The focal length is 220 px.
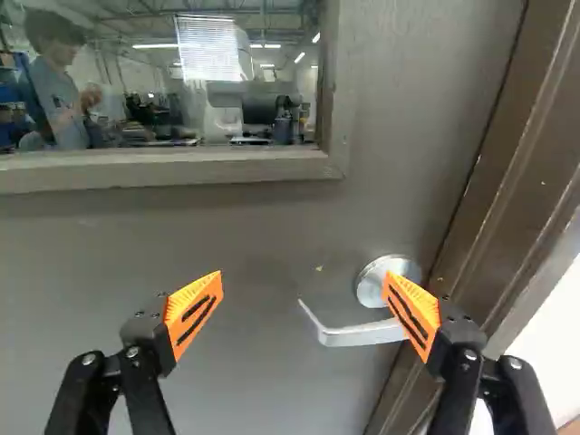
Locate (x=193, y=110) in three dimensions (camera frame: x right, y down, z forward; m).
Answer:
(-0.086, -0.096, 0.177)

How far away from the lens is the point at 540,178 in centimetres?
16.8

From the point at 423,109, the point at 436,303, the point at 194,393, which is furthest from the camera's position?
the point at 194,393

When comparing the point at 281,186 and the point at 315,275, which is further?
the point at 315,275

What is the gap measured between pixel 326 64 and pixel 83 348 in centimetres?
41.6

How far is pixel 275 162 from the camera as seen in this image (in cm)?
18.2

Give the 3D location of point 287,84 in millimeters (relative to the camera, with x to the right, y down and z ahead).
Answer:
(-8, -118, 179)

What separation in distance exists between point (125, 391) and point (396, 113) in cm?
24.9

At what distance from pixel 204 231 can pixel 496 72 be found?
0.982ft

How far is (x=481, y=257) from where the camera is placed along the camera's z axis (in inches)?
8.73

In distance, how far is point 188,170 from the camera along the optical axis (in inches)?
6.93

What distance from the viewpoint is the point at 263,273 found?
247 mm

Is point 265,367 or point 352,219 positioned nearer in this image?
point 352,219

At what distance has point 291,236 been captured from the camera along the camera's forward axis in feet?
0.755

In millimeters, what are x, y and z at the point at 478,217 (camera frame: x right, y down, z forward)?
(186, -9, 219)

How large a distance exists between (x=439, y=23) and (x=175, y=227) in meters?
0.278

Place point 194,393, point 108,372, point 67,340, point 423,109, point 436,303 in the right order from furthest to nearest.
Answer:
point 194,393 > point 67,340 > point 423,109 > point 436,303 > point 108,372

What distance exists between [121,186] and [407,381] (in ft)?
1.545

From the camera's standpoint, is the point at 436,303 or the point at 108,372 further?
the point at 436,303

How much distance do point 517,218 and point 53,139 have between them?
39.7 centimetres

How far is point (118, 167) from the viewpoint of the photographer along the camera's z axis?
167mm

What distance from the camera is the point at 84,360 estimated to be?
3.85 inches

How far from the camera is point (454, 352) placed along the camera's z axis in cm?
10.6
